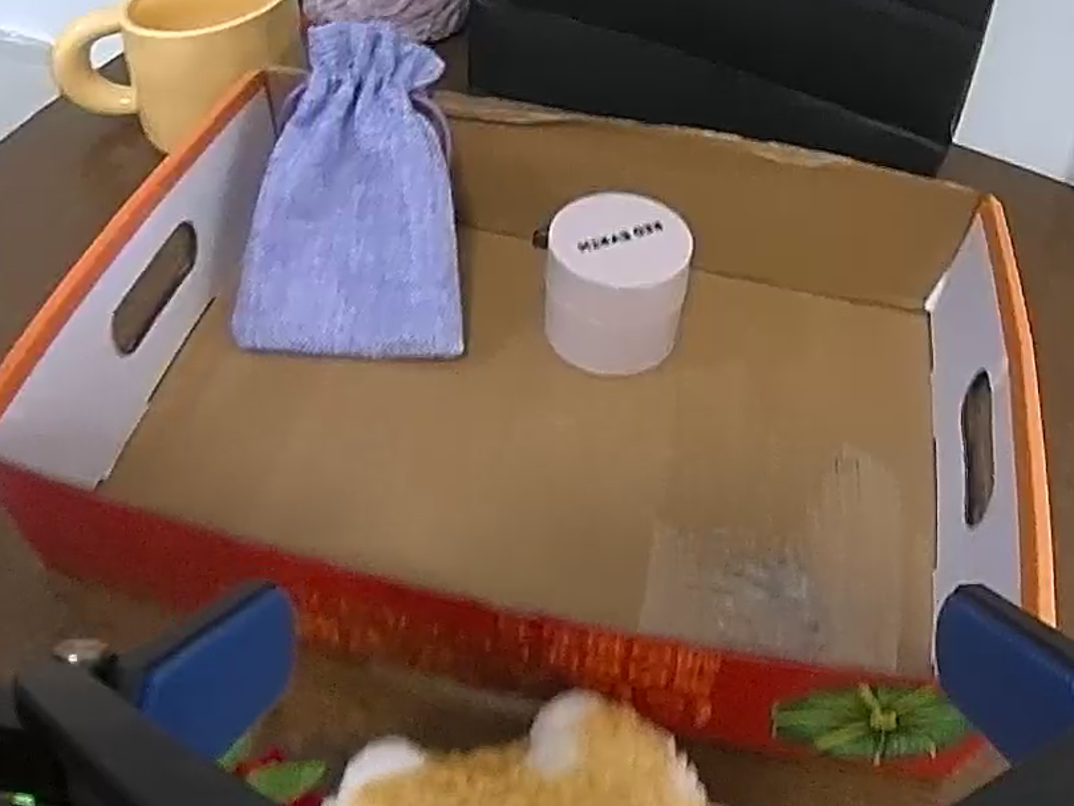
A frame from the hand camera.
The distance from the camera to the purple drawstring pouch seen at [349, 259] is 38.4 centimetres.
